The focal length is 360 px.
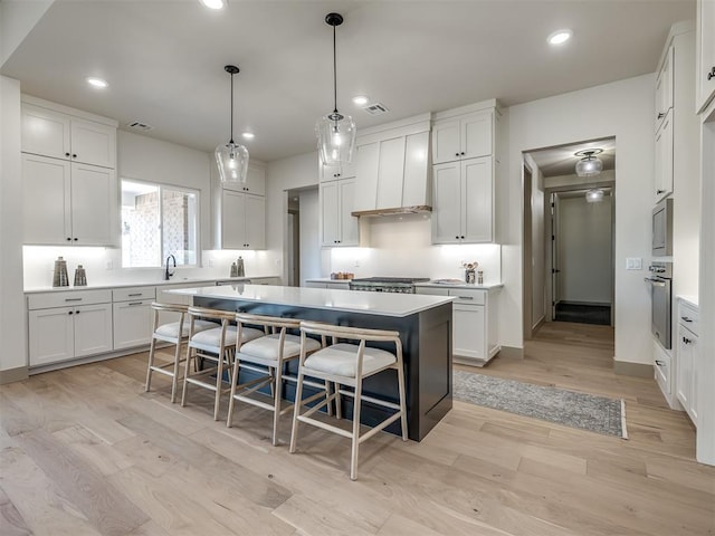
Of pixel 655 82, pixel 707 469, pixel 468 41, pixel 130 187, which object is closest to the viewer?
pixel 707 469

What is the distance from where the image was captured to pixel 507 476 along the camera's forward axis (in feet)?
6.44

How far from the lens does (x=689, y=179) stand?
2.75 m

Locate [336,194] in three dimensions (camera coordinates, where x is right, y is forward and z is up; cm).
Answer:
(-30, 526, 106)

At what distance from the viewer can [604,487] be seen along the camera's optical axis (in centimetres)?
186

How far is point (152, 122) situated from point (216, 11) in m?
2.55

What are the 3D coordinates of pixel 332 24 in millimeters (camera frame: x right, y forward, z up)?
(-183, 2641, 1773)

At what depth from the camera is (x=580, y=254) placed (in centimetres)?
885

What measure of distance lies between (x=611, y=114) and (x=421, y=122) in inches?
76.5

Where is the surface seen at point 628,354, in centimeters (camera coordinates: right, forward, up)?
(269, 361, -86)

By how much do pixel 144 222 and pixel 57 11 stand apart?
299 centimetres

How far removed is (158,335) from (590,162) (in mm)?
5599

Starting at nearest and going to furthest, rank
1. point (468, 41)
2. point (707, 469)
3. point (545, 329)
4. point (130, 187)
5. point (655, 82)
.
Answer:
1. point (707, 469)
2. point (468, 41)
3. point (655, 82)
4. point (130, 187)
5. point (545, 329)

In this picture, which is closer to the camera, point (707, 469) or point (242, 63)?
point (707, 469)

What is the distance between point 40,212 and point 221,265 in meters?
2.48

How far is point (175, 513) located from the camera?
66.9 inches

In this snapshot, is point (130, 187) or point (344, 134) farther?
point (130, 187)

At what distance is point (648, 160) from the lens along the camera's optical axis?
350 cm

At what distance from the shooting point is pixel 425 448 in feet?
7.39

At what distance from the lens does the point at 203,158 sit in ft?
19.0

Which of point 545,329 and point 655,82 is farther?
point 545,329

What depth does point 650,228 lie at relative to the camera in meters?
3.47

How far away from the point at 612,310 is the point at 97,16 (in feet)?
24.9
